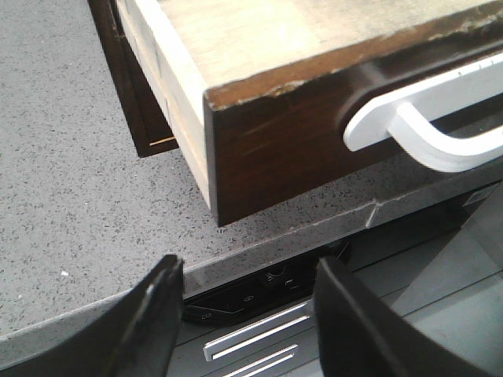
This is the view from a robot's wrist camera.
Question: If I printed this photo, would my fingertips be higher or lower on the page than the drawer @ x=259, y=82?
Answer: lower

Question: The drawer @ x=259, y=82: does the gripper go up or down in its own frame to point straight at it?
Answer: up

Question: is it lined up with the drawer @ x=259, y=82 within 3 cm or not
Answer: nope

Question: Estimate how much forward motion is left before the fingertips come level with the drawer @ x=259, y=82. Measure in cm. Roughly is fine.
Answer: 3 cm

